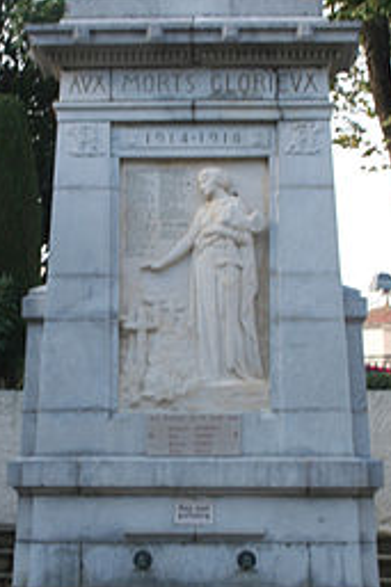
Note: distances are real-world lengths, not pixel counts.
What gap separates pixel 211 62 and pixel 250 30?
0.38m

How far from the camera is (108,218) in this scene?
9.34 metres

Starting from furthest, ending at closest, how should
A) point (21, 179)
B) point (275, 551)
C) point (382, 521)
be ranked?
point (21, 179) > point (382, 521) > point (275, 551)

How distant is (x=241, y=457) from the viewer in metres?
8.94

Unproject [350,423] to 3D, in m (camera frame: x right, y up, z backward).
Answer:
(1.14, -0.96, -9.02)

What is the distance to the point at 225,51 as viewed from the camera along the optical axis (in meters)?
9.48

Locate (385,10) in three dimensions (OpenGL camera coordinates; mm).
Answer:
(2712, 4048, -17798)

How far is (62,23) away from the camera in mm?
9499

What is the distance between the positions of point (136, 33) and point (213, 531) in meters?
3.80

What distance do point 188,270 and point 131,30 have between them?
1.88 meters

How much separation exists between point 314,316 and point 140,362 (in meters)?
1.34

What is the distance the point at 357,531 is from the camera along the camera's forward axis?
882 cm

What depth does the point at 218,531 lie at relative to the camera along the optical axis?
8.78 metres

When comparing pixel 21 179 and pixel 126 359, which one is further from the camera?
pixel 21 179

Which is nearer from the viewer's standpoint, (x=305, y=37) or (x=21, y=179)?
(x=305, y=37)

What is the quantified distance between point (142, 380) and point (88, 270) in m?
0.93

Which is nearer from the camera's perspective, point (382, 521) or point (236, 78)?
point (236, 78)

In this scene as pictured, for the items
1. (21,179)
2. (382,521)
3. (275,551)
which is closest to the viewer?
(275,551)

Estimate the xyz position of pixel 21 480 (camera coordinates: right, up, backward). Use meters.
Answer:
(-1.26, -1.36, -8.82)

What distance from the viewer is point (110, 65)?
9.56 meters

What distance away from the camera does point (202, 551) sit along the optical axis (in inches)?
347

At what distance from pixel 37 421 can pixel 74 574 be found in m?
1.16

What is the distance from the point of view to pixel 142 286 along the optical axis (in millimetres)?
9295
